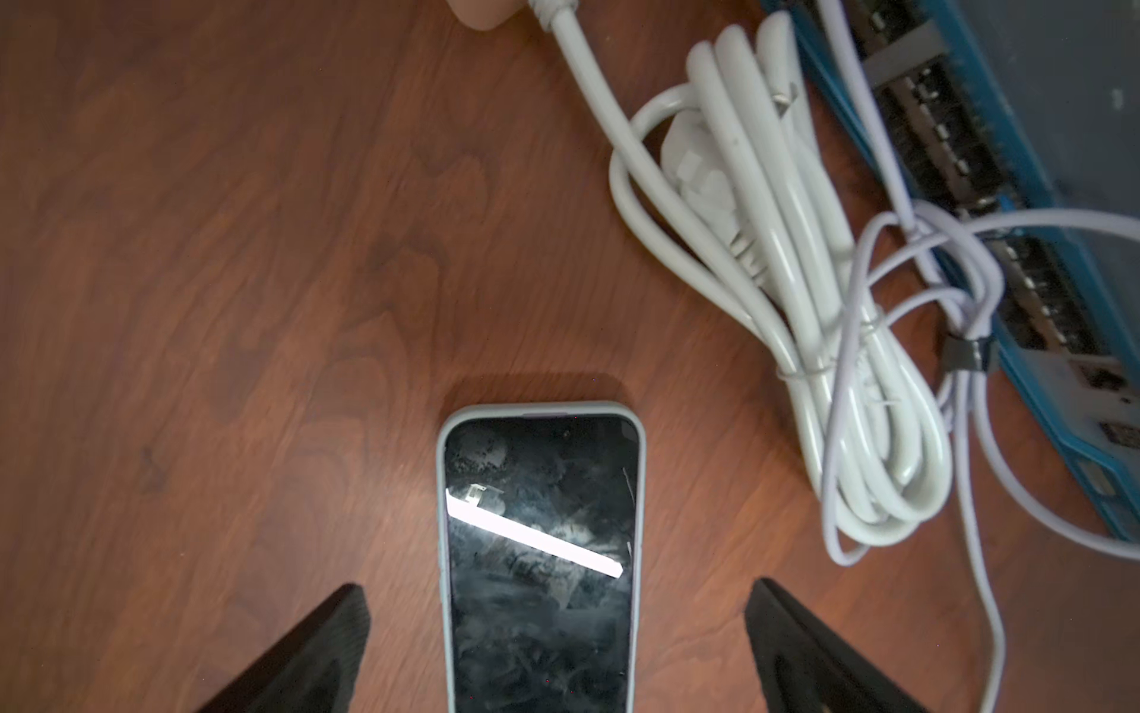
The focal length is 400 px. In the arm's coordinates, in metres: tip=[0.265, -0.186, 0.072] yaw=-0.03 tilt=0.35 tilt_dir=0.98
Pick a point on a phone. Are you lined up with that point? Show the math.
Phone: at (540, 469)
Where the gripper would land: (536, 488)
Offset right in the picture ≈ 0.002 m
Offset up in the picture ≈ 0.007 m
Picture right, in the arm's axes = (cos(yaw), sin(yaw)) = (cos(-0.03), sin(-0.03)) = (1.000, -0.030)
Picture up, in the arm's axes = (-sin(yaw), cos(yaw)) = (0.030, 1.000)
Move = offset right × picture right + offset up × picture up = 0.002 × (1.000, -0.030) + 0.007 × (0.030, 1.000) = (0.002, 0.007) m
Goal = tip + move = (0.265, -0.186) + (0.002, 0.007) = (0.267, -0.179) m
Distance to move = √(0.002² + 0.007²) = 0.007 m
Lined up (within 0.02 m)? 0.007 < 0.02, so yes
